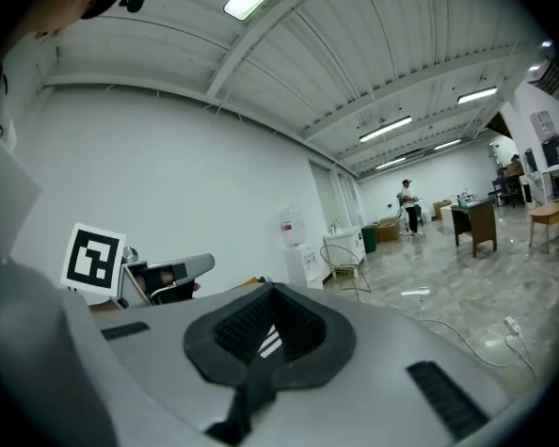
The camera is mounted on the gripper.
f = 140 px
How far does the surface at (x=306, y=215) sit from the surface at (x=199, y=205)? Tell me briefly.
About 1.63m apart.
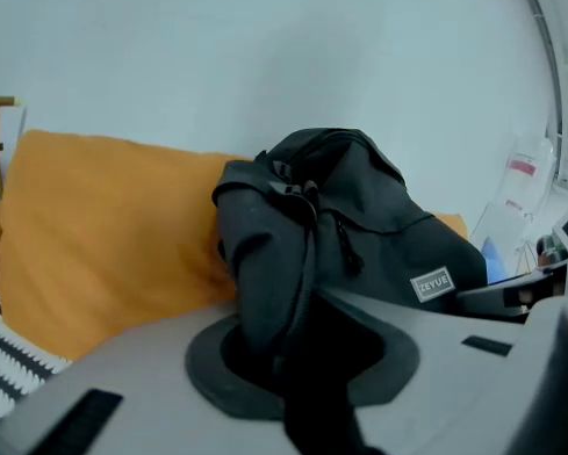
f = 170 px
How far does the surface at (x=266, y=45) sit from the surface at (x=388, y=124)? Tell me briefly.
About 0.35m apart.
